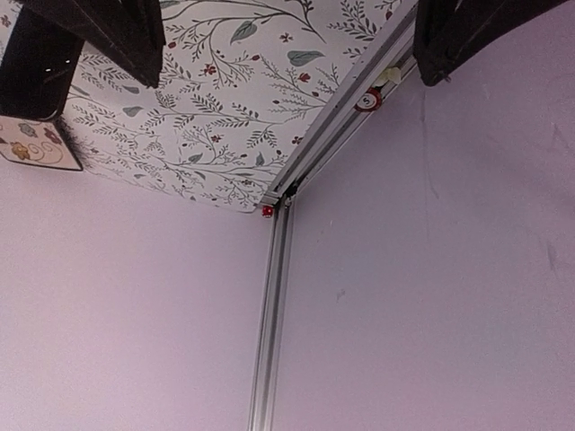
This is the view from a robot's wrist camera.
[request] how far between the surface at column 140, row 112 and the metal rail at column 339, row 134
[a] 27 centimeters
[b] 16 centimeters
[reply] a
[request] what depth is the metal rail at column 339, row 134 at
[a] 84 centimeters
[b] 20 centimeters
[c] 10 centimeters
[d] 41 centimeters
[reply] d
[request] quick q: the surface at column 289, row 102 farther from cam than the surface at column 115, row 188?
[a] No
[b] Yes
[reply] a
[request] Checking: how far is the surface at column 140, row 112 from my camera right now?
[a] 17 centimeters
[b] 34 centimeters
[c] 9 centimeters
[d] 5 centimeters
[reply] b
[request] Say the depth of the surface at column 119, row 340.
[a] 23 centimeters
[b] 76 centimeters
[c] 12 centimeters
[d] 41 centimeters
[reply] d
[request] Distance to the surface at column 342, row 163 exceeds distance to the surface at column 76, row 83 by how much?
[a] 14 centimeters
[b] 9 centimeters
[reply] a
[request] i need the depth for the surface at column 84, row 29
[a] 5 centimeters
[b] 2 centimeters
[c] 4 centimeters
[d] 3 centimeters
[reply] a
